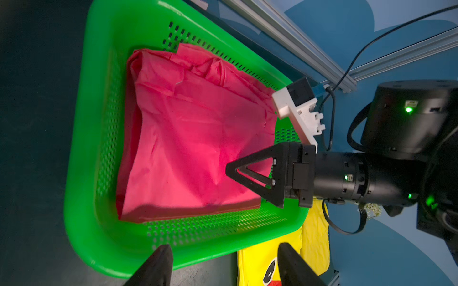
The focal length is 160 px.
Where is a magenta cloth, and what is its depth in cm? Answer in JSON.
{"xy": [201, 117], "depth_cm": 23.1}
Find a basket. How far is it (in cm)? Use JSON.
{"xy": [126, 25], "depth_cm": 16.8}
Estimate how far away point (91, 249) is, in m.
0.129
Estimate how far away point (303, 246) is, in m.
0.466
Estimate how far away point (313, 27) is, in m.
0.396
